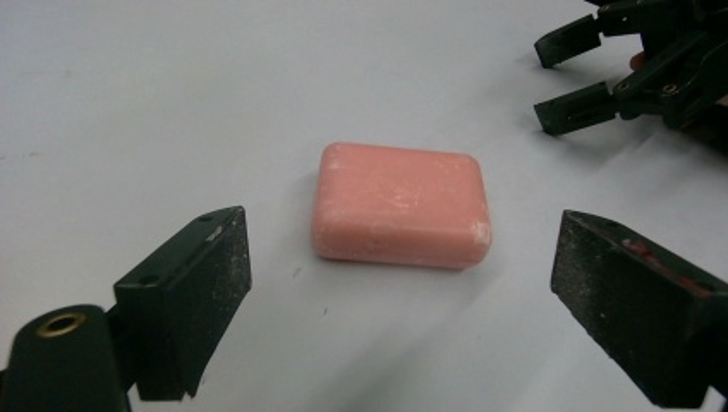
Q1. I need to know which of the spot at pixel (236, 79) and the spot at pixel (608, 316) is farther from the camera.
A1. The more distant is the spot at pixel (236, 79).

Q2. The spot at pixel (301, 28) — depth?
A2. That's 28.7 cm.

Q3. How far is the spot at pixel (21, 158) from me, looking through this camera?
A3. Its depth is about 18.8 cm.

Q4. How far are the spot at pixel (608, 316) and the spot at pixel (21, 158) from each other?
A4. roughly 25.5 cm

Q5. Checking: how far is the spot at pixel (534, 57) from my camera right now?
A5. The spot at pixel (534, 57) sits about 29.5 cm away.

